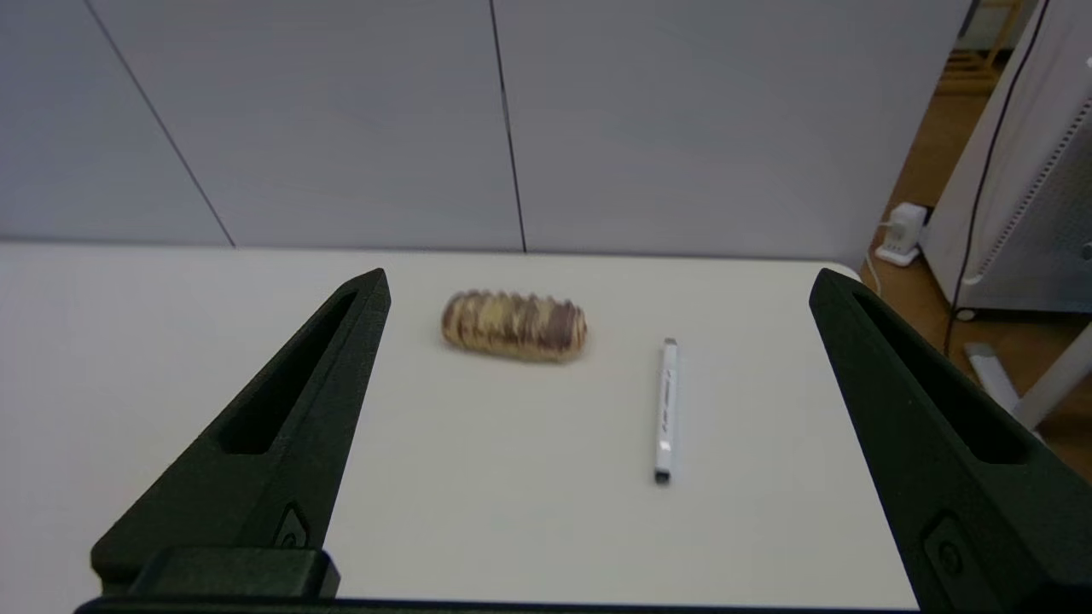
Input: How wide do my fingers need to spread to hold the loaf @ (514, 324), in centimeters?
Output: 6.9 cm
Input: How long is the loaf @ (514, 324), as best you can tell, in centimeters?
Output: 15.2 cm
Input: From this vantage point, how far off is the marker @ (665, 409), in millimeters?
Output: 521 mm
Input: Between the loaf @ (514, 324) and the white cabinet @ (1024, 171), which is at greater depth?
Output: the white cabinet
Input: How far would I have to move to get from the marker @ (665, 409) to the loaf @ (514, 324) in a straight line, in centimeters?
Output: 17.0 cm
